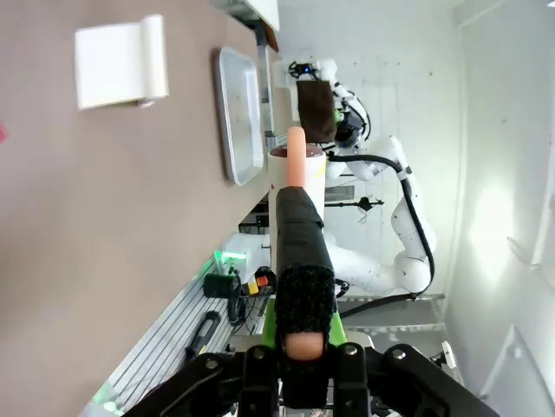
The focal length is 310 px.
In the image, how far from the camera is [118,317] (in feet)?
1.248

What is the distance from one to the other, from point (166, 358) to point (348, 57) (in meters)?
3.821

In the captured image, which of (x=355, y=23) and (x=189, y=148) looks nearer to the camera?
(x=189, y=148)

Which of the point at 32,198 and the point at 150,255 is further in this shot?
the point at 150,255

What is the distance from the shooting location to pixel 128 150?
41.6 cm

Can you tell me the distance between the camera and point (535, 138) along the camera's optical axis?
174.5cm

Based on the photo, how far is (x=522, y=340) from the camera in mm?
1754

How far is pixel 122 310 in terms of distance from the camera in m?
0.391

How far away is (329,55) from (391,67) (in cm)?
78.5

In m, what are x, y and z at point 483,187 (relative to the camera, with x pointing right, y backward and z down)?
(2.210, -2.875, -0.277)

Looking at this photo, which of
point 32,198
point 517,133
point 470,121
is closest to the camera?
point 32,198

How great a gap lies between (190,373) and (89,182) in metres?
0.330

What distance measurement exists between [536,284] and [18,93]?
2.668 meters

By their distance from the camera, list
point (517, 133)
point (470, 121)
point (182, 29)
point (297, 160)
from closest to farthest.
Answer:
point (297, 160) < point (182, 29) < point (517, 133) < point (470, 121)

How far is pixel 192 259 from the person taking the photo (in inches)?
23.88

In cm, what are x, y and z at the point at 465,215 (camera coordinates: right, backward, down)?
(234.4, -345.7, 2.5)

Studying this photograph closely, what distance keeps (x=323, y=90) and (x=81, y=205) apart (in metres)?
0.604

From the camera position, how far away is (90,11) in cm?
30.0

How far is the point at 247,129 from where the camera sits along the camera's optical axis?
0.958 metres

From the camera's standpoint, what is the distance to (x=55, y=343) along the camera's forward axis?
0.266 metres

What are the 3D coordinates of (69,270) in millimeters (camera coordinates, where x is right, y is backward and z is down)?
(-238, -303, 66)

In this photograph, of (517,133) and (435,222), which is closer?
(517,133)

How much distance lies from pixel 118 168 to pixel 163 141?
0.426 feet
